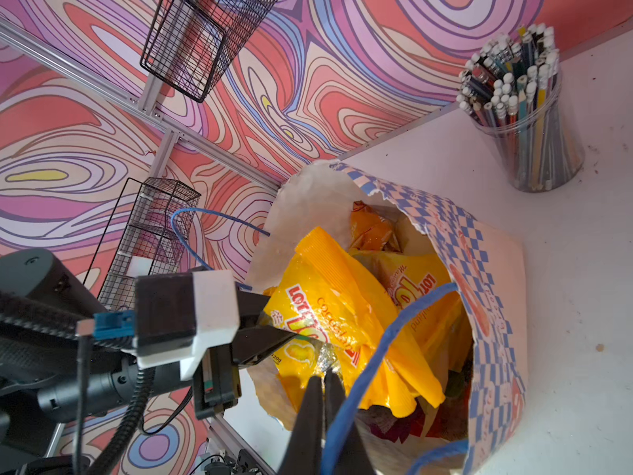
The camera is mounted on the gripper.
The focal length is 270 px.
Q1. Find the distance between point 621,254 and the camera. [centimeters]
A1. 28.6 cm

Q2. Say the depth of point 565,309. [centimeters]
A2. 30.5 cm

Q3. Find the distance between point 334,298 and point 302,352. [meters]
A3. 0.077 m

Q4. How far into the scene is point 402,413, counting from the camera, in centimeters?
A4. 18.9 cm

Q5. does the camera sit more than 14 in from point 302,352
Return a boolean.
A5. false

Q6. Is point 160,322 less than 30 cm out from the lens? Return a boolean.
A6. true

